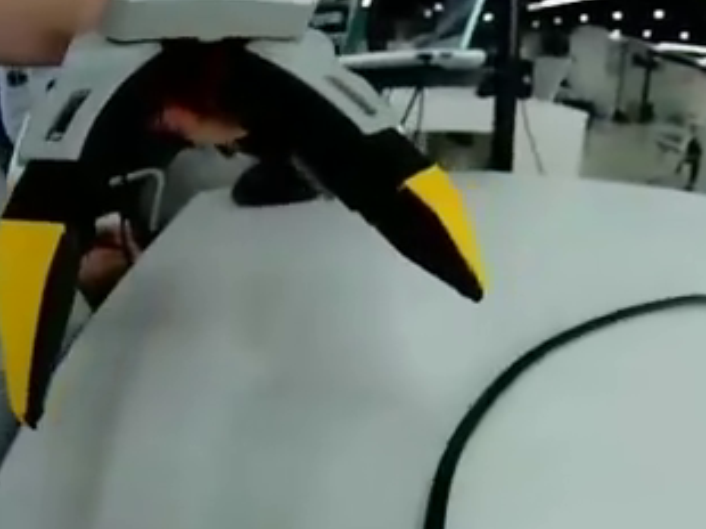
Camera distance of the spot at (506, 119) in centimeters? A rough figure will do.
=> 72 cm.
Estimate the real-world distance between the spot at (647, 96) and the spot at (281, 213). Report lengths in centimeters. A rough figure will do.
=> 593 cm.
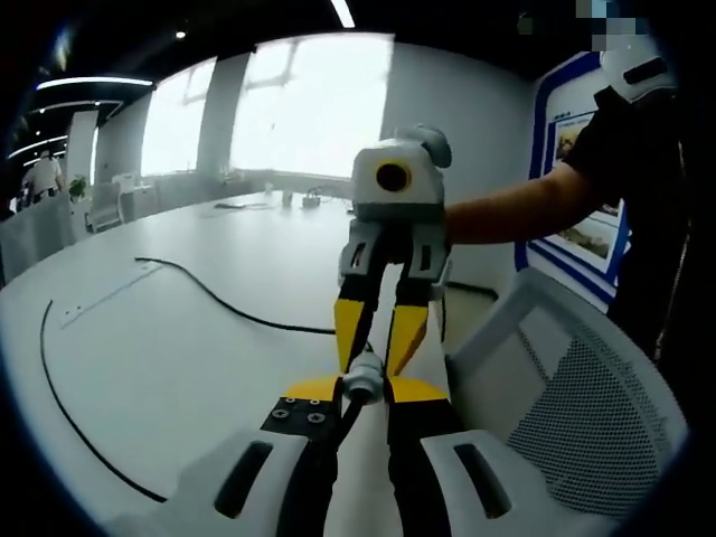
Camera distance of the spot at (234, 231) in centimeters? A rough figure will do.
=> 69 cm.
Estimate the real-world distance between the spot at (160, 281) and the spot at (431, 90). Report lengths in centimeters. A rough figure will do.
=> 258 cm.
